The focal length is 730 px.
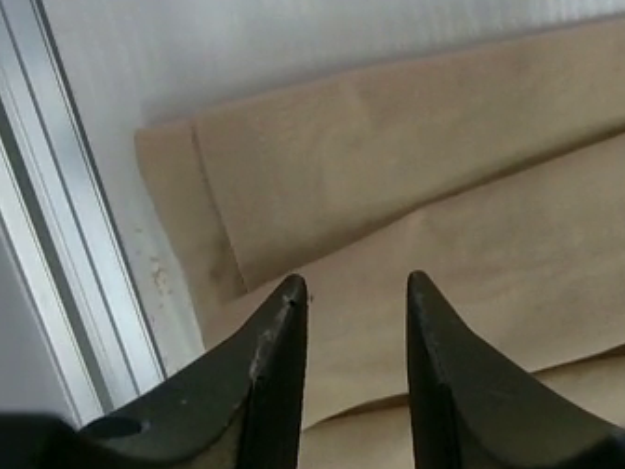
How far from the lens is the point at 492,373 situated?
96 mm

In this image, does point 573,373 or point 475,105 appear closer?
point 475,105

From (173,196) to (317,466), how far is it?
9.1 centimetres

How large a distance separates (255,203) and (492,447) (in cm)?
13.4

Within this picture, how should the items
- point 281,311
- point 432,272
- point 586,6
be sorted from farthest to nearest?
1. point 432,272
2. point 586,6
3. point 281,311

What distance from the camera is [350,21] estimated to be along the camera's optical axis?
0.178 metres

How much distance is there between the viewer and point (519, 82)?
0.177 metres

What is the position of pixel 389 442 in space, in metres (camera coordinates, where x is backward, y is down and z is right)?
(-0.216, 0.061, 0.023)

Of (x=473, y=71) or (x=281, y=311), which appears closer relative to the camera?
(x=281, y=311)

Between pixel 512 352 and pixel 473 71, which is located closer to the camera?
pixel 473 71

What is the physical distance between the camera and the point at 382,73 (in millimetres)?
180

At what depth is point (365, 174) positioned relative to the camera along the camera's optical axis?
0.623 ft

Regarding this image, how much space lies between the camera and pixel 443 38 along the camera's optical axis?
17.8 centimetres

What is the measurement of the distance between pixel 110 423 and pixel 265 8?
12.6 centimetres

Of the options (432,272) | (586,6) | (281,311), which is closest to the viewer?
(281,311)

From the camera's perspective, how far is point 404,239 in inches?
7.65

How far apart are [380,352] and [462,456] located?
0.131m

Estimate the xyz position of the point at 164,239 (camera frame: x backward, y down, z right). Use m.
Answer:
(-0.202, 0.001, -0.040)

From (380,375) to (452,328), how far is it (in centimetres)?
9.1

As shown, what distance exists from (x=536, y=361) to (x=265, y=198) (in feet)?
0.291

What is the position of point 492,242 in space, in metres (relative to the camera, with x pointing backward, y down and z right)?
(-0.195, 0.002, 0.049)

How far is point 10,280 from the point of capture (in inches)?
8.74

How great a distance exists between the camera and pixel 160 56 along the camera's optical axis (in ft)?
0.606
